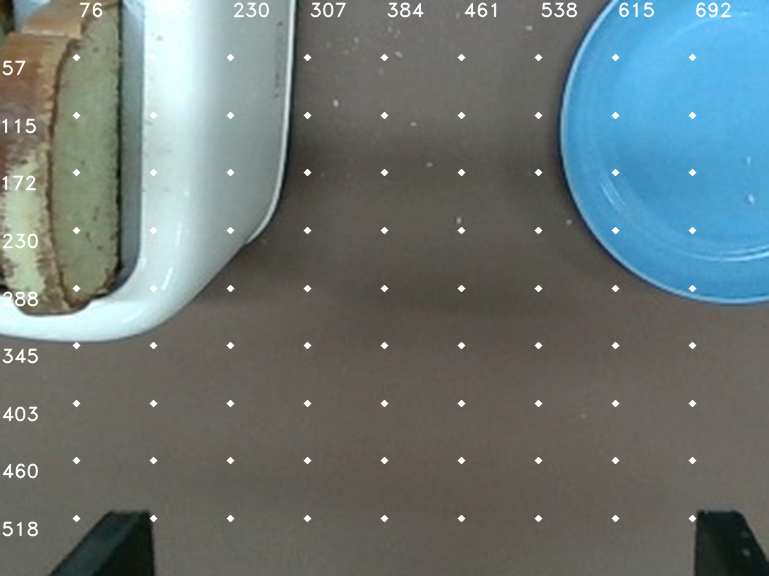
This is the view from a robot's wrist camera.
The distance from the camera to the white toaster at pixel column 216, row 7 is 36cm.
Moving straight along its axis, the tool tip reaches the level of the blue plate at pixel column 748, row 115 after 35cm.
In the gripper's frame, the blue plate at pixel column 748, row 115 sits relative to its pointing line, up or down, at 7cm up.
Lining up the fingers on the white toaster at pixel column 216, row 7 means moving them 9cm left and 11cm up.
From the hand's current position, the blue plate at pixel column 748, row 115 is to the right.
